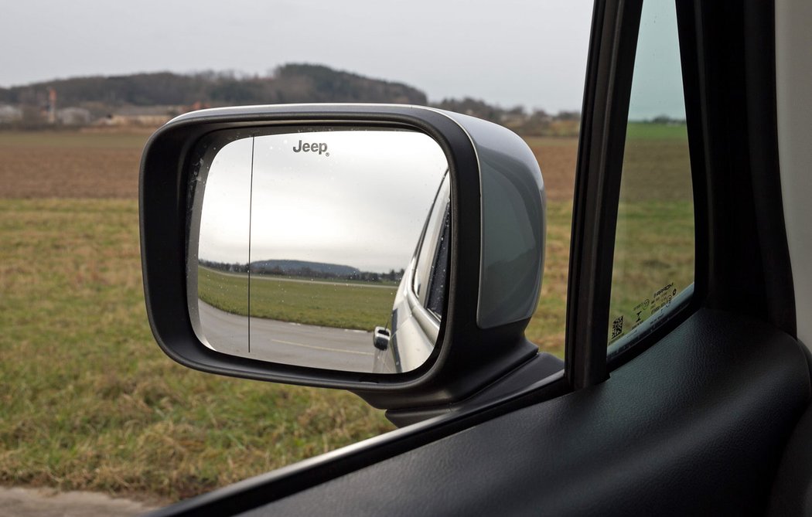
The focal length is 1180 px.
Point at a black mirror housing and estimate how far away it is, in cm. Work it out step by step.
Pixel: (474, 251)
Edges: (143, 225), (542, 267)
Span in the image = sqrt((542 - 143)^2 + (267 - 225)^2) = 401 px
Real span ≈ 25.1 cm
Depth = focal length * real span / span in the image = 1180 * 25.1 / 401 = 73.9 cm
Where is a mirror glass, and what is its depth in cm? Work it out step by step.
Pixel: (319, 246)
Edges: (190, 232), (445, 259)
Span in the image = sqrt((445 - 190)^2 + (259 - 232)^2) = 256 px
Real span ≈ 16.7 cm
Depth = focal length * real span / span in the image = 1180 * 16.7 / 256 = 77.0 cm
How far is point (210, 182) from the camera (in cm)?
81.8
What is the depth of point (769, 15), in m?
0.736
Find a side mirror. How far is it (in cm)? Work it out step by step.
Pixel: (344, 247)
Edges: (143, 225), (539, 270)
Span in the image = sqrt((539 - 143)^2 + (270 - 225)^2) = 399 px
Real span ≈ 25.7 cm
Depth = focal length * real span / span in the image = 1180 * 25.7 / 399 = 76.0 cm
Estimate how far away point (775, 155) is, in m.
0.763
